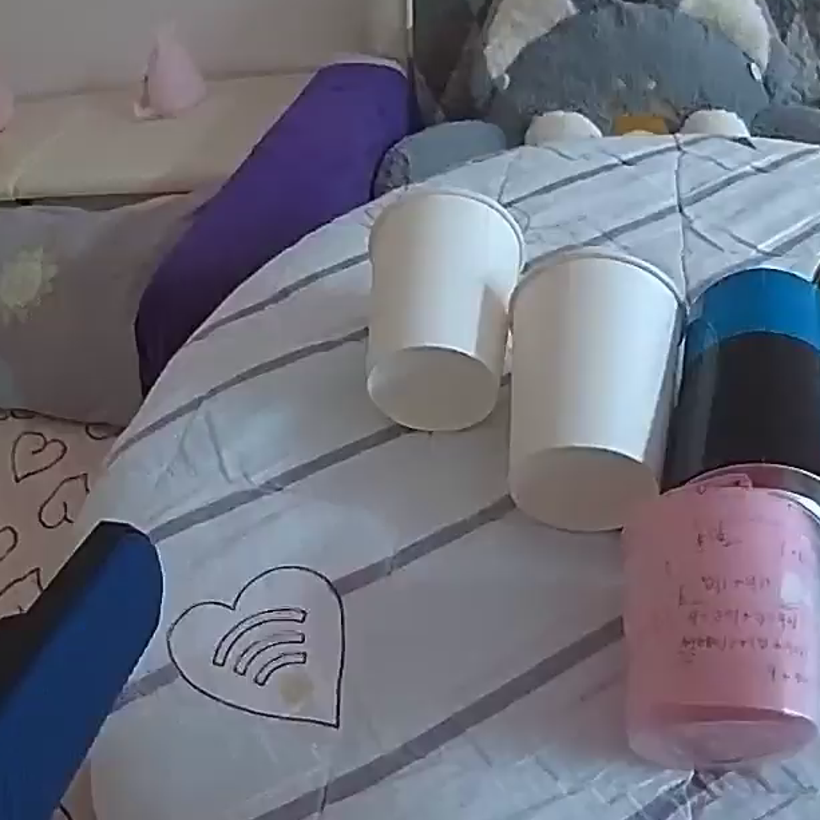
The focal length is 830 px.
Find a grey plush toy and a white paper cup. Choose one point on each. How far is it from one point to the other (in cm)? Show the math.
Grey plush toy: pixel (569, 59), depth ≈ 98.0 cm
White paper cup: pixel (443, 246), depth ≈ 34.0 cm
Offset in the image plane ≈ 28.7 cm
Depth offset = 98.0 - 34.0 = 64.0 cm
Total distance = sqrt(offset in the image plane^2 + depth offset^2) = sqrt(28.7^2 + 64.0^2) = 70.1 cm
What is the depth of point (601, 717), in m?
0.23
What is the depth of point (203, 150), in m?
1.18
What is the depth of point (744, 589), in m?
0.20
